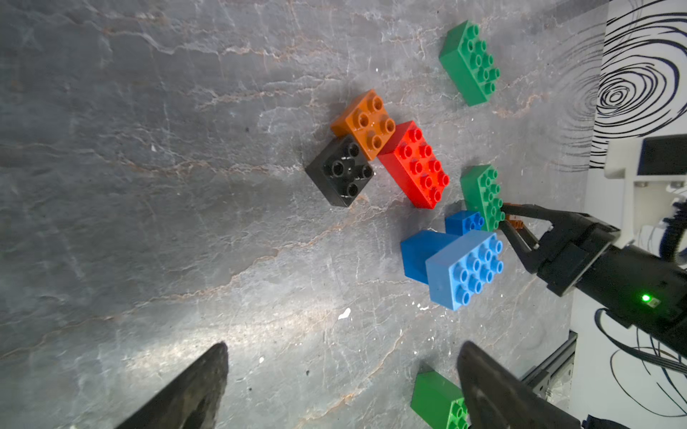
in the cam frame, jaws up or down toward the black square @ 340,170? up
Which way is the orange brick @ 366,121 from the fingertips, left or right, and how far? right: 1.6 centimeters
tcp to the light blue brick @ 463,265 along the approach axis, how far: 7.2 centimeters
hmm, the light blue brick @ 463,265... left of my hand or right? right
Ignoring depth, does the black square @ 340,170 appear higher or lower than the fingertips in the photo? higher
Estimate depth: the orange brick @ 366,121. 15.4 centimeters
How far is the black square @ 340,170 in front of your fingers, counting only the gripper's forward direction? 8.1 centimeters
